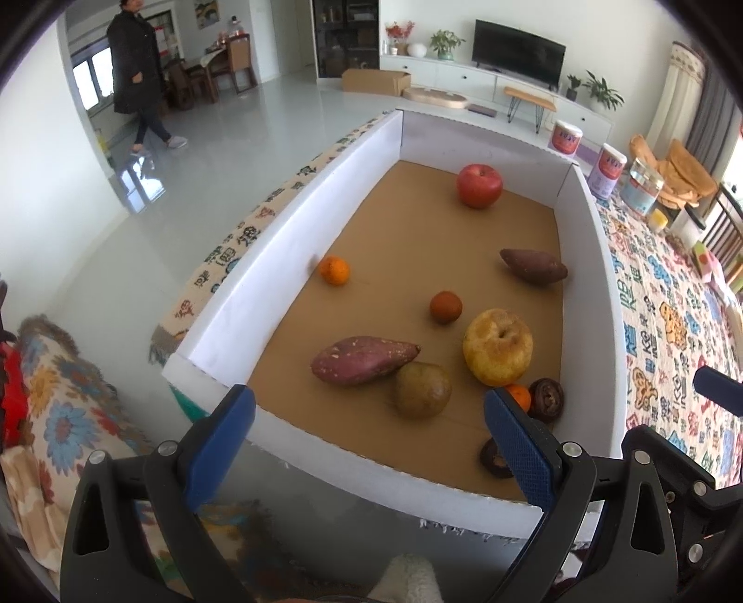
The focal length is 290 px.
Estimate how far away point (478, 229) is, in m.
0.36
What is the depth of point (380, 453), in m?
0.22
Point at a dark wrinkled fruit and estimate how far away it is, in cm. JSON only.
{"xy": [548, 396], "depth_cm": 21.2}
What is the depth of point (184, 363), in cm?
15.7
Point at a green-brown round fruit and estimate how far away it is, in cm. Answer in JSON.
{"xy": [421, 394], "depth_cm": 21.1}
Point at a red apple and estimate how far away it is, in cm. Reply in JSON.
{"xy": [478, 182], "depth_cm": 34.6}
